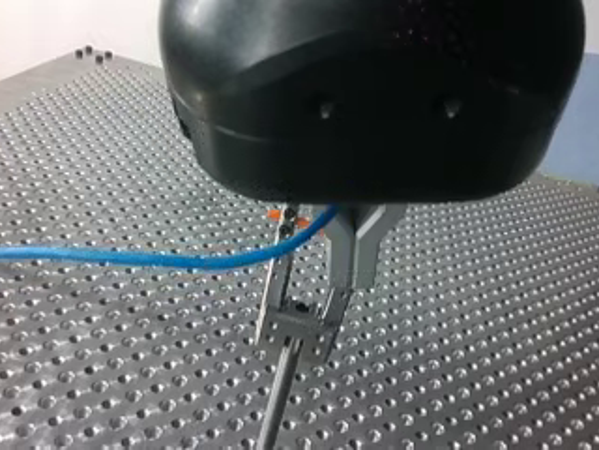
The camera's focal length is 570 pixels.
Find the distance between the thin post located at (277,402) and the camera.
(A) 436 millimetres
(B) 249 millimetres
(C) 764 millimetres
B
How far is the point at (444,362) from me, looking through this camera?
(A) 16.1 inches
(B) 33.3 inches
A
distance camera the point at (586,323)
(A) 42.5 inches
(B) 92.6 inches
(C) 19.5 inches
C
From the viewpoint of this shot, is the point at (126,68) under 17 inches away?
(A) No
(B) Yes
A
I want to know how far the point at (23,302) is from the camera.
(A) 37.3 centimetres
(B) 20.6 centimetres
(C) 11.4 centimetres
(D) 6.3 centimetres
A
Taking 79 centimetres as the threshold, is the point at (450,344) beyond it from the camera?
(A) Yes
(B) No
B
